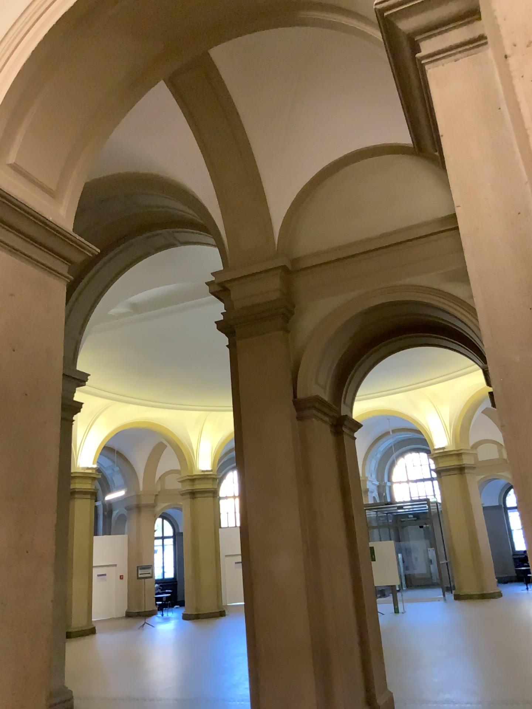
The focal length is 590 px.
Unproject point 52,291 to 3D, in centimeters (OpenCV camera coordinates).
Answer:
(-95, -25, 263)

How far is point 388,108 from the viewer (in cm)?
240

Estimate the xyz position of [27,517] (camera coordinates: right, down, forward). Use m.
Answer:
(-0.90, 0.65, 2.25)

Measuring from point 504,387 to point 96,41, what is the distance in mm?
2327

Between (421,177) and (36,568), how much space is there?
201 cm

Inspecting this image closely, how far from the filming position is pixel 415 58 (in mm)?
1746

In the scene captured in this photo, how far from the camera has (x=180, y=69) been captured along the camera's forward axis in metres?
2.88

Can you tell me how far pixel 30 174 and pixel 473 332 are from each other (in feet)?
6.84

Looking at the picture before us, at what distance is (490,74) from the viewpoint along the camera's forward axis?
1.55 meters

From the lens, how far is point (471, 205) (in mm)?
1516

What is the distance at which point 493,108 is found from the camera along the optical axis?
1558mm

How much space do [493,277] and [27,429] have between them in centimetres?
183

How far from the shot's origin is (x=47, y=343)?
2539 millimetres

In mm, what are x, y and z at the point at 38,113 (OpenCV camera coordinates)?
(-998, -1031, 2607)

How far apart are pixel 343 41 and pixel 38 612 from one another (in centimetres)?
259

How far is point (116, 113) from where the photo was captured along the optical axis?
2926 mm

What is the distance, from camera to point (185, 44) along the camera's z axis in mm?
2789
